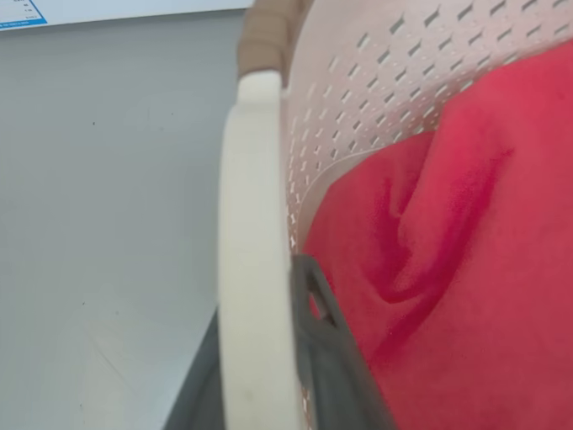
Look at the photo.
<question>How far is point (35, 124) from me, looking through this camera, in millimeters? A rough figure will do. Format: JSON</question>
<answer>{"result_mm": 406}</answer>
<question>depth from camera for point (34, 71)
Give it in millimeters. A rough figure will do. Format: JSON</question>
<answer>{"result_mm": 420}</answer>
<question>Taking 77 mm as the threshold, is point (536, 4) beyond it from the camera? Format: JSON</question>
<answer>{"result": true}</answer>
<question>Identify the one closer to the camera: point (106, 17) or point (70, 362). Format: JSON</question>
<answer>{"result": "point (70, 362)"}</answer>
